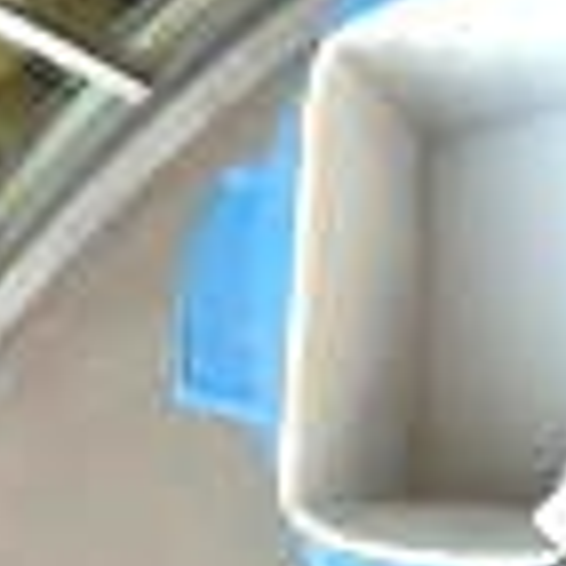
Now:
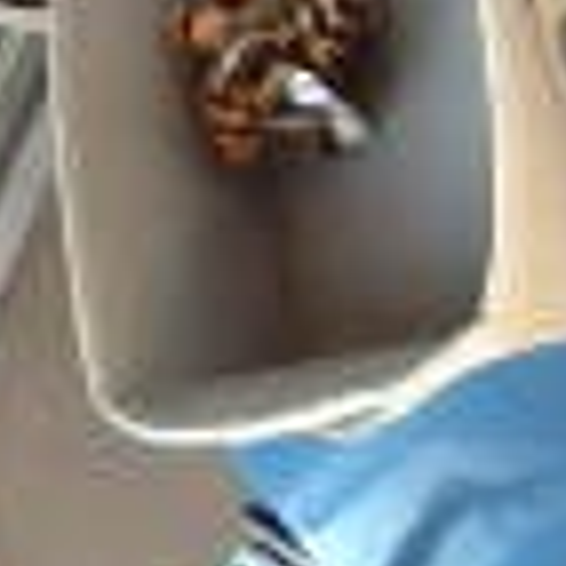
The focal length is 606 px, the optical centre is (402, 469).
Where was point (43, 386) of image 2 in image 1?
[21, 432]
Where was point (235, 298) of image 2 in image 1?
[385, 441]
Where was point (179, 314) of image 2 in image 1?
[351, 447]
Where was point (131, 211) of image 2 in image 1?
[338, 357]
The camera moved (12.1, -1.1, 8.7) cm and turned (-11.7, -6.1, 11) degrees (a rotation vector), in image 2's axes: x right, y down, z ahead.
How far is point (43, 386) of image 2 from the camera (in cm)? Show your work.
Same point in image 1: (21, 432)
Lens distortion: too large to triangulate
Depth by eye ≈ 230.6 cm
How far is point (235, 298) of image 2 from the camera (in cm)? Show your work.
Same point in image 1: (385, 441)
Lens distortion: too large to triangulate
Depth by eye ≈ 34.4 cm
